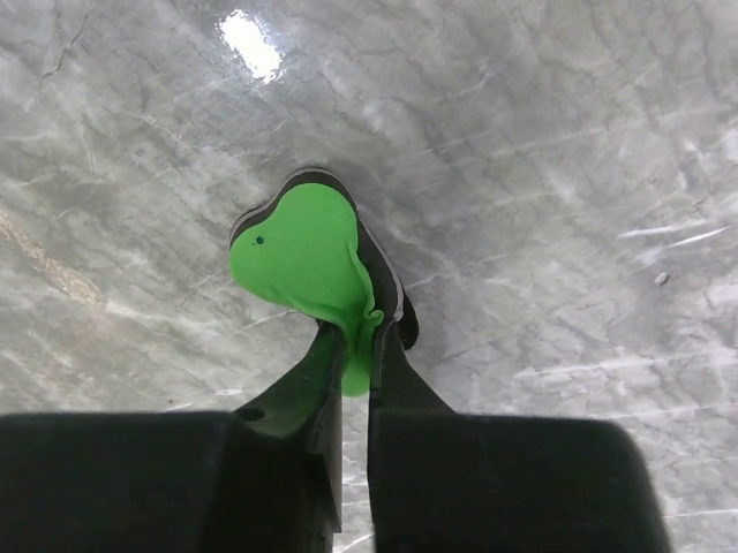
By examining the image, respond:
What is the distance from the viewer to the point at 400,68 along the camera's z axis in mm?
116

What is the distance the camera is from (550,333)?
0.16m

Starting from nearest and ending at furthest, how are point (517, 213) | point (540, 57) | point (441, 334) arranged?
point (540, 57)
point (517, 213)
point (441, 334)

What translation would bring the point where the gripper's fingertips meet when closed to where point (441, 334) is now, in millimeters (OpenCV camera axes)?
(28, 3, 11)

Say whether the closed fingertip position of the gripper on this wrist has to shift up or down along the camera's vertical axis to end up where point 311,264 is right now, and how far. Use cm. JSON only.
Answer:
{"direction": "up", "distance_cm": 2.1}

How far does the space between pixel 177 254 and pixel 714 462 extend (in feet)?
0.76

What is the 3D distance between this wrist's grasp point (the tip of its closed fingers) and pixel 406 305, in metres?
0.02

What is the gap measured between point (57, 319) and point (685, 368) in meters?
0.23

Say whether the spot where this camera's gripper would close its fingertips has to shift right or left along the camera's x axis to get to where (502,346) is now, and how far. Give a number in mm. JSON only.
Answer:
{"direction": "right", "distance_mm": 50}

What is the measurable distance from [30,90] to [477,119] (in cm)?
12.2

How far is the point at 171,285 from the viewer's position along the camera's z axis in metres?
0.15

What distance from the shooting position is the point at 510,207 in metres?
0.14

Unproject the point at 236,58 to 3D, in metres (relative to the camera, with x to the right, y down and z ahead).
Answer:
(-0.037, -0.056, 0.116)

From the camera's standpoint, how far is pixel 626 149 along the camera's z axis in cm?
12.4

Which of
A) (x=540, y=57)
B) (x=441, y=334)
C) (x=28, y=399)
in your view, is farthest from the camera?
(x=28, y=399)

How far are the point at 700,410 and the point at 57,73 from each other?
9.61 inches

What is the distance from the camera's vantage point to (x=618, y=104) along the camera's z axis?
118mm

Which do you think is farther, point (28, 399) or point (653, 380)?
point (28, 399)

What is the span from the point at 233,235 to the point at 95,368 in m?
0.10

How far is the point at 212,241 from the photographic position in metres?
0.14

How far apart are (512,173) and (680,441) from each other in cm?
14.2

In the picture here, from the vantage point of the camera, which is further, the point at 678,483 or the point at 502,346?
the point at 678,483

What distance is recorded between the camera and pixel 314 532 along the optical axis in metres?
0.07

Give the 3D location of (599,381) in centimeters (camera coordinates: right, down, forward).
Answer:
(8.3, 4.1, 16.9)

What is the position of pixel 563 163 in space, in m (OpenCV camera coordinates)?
(0.052, -0.031, 0.127)

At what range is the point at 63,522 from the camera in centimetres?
3.0

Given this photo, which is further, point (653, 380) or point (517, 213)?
point (653, 380)
